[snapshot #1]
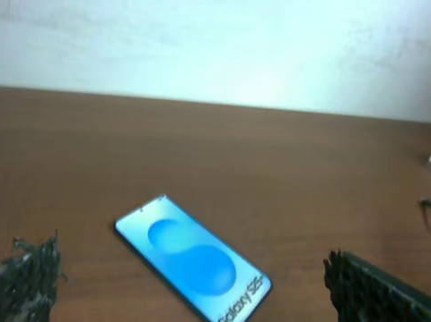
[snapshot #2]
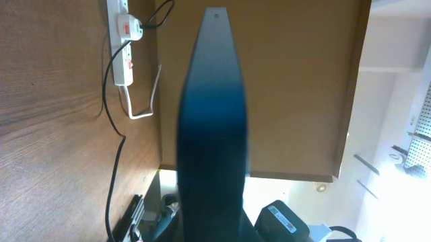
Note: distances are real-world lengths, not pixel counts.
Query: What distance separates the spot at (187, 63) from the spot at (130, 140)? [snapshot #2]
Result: About 16.1in, straight-line.
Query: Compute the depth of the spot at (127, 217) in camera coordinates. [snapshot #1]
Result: Roughly 12.2in.
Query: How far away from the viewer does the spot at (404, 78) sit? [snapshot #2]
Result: About 82.5in from the camera.
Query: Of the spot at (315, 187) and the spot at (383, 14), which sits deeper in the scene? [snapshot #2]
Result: The farther one is the spot at (315, 187).
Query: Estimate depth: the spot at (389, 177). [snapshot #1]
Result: Maybe 20.6in.
